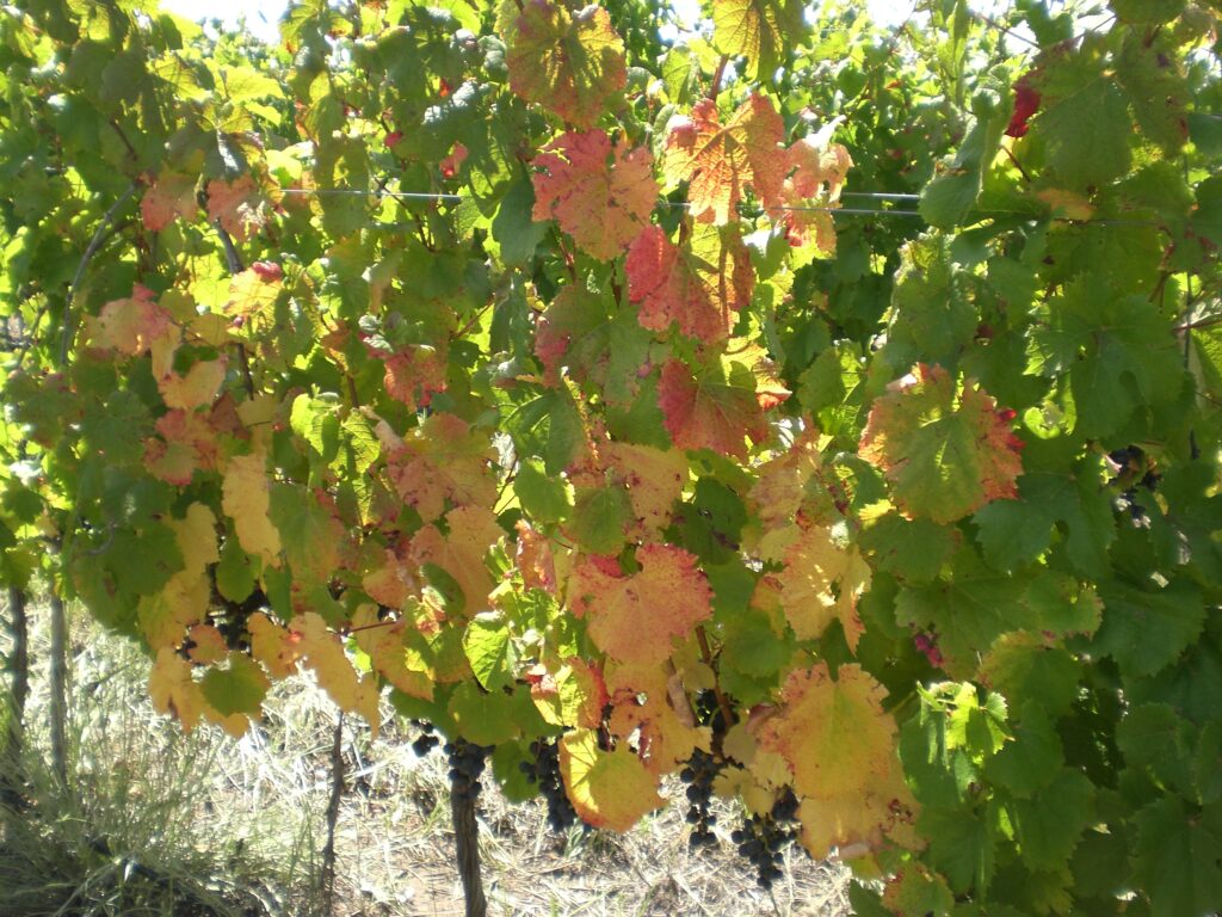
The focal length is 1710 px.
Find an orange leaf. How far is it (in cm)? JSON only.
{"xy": [642, 603], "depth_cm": 139.6}
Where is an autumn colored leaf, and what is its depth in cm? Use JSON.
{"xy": [943, 445], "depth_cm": 126.2}
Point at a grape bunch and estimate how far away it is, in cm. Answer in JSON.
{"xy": [701, 798], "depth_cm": 172.9}
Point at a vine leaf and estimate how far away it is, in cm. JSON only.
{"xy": [840, 757], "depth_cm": 138.2}
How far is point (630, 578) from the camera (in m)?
1.398
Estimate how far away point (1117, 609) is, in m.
1.251
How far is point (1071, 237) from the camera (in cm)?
128.7
